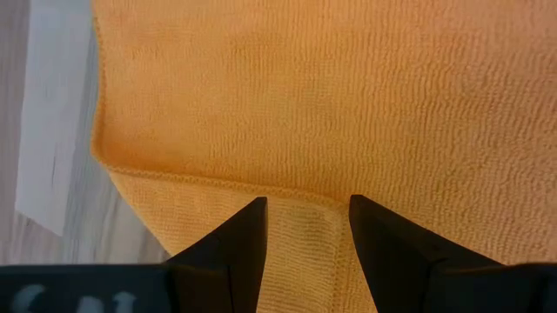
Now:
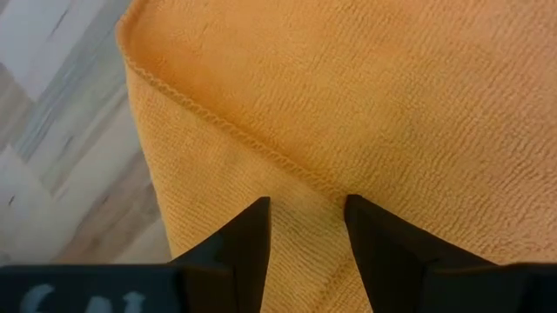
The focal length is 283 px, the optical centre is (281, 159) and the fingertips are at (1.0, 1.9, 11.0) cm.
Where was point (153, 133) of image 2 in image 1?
[149, 209]
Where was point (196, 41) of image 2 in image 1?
[149, 129]
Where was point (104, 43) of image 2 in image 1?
[87, 169]
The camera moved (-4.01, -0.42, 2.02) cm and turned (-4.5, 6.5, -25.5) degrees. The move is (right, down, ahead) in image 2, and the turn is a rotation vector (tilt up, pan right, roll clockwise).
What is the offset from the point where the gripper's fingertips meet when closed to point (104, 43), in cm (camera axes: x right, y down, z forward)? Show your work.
In image 1: (87, 169)
Lens distortion: small
Corrected for the turn = (87, 169) rotated by (4.5, -6.5, 25.5) degrees = (55, 47)
Disparity in x = 55 − 104 = -49 px
Pixels from centre = 55 − 281 = -226 px
Depth = (focal length × move right − pixels from centre × move ahead) / disparity = (283 × (-4.01) − (-226) × 2.02) / (-49) = (-1134.83 − (-456.52)) / (-49) = -678.31 / (-49) = 13.8 cm
Right of the camera ≈ -8.8 cm
Down from the camera ≈ -5.7 cm
From the fingertips = (right, down, depth) − fingertips = (-8.8, -5.7, 13.8) − (1.0, 1.9, 11.0) = (-9.8, -7.6, 2.8) cm
Would closing now pinch that exact spot? no
